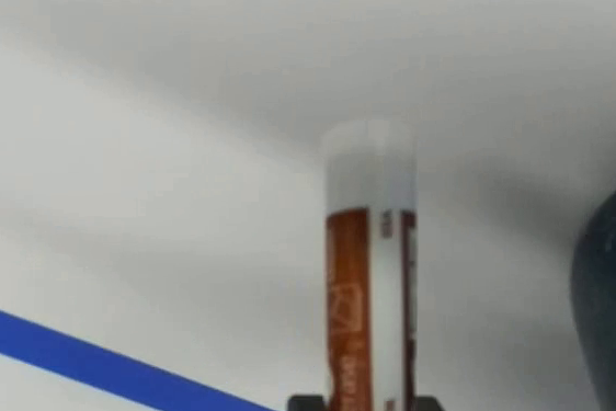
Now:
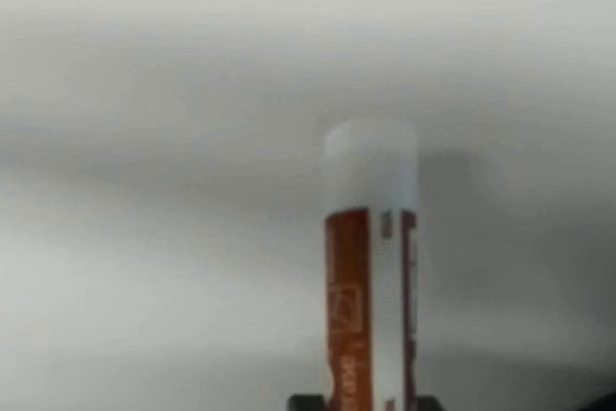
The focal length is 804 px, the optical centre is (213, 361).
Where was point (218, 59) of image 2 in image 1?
out of view
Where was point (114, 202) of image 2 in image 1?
out of view
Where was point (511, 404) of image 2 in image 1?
out of view
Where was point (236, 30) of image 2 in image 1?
out of view
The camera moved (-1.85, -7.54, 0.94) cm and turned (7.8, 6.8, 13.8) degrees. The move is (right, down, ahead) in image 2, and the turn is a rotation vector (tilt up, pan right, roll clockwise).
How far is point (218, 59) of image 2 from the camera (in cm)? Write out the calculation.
Match in image 1: out of view, so can't triangulate
Depth by eye ~ 19.0 cm
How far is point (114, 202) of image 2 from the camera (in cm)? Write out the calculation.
Match in image 1: out of view, so can't triangulate
Depth by eye ~ 20.6 cm
